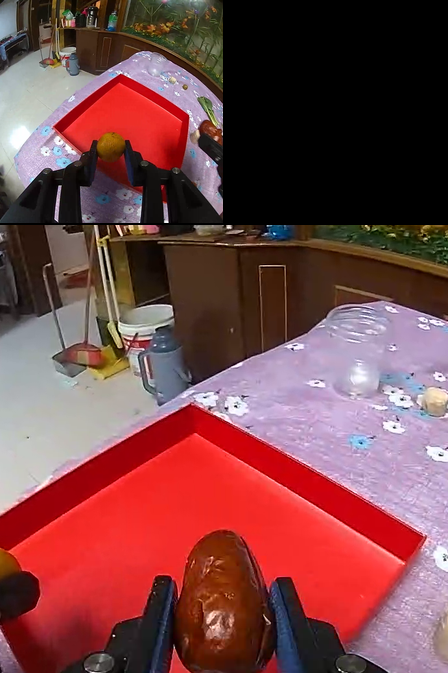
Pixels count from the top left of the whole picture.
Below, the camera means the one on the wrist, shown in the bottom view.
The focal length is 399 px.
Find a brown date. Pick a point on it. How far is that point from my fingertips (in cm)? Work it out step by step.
Where the fingertips would meet: at (223, 594), depth ≈ 12.9 cm
Brown date: at (224, 606), depth ≈ 9.9 cm
Ahead = object depth − fingertip depth = 9.9 − 12.9 = -3.0 cm
Right of the fingertips ≈ 0.0 cm
Down from the fingertips ≈ -0.5 cm
Straight-line distance = √(ahead² + right² + down²) = √((-3.0)² + 0.0² + (-0.5)²) = 3.0 cm
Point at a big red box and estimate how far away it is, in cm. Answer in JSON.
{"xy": [291, 517], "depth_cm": 29.5}
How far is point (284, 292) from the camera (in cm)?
140.1
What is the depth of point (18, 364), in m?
2.43
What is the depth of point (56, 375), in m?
2.21
